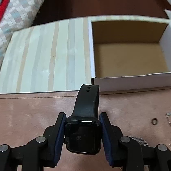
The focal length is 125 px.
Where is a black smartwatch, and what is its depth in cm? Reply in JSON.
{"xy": [82, 136], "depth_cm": 10.0}
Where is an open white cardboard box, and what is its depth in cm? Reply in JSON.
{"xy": [134, 80], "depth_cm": 18.3}
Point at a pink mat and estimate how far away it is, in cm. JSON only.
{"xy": [32, 120], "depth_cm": 23.4}
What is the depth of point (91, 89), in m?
0.134
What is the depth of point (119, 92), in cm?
23.2
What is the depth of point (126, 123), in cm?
21.1
